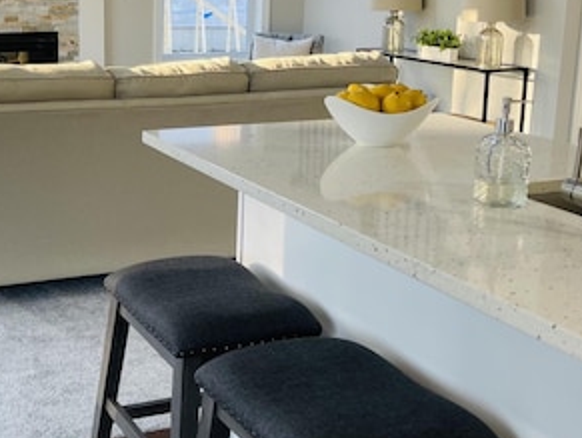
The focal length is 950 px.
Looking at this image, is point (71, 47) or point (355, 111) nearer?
point (355, 111)

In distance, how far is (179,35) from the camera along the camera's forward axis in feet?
26.1

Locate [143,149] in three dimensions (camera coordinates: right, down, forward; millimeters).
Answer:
(-613, -290, 3900)

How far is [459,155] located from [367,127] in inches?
9.2

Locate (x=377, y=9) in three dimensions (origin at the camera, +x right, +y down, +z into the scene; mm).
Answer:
(603, -1484, 6754)

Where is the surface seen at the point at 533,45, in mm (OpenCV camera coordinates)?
(1471, -1075, 6013)

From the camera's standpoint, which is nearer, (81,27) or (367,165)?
(367,165)

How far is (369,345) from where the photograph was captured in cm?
221

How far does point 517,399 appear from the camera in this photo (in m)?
1.81

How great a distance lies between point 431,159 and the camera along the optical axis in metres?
2.36

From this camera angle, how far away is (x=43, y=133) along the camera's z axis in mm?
3687

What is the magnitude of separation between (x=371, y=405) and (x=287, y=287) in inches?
30.2

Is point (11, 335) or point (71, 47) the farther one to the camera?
point (71, 47)

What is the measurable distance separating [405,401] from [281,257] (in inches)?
31.2

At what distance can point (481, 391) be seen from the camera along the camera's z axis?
1.90m

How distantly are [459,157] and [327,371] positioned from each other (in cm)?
76

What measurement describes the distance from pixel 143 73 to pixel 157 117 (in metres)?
0.19

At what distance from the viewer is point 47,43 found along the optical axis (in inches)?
283

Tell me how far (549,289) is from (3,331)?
8.73 ft

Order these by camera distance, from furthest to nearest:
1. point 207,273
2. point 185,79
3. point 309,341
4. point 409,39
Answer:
point 409,39
point 185,79
point 207,273
point 309,341

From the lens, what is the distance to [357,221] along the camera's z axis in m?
1.78

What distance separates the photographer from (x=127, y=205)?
156 inches

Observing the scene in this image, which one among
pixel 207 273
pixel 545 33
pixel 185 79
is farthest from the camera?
pixel 545 33
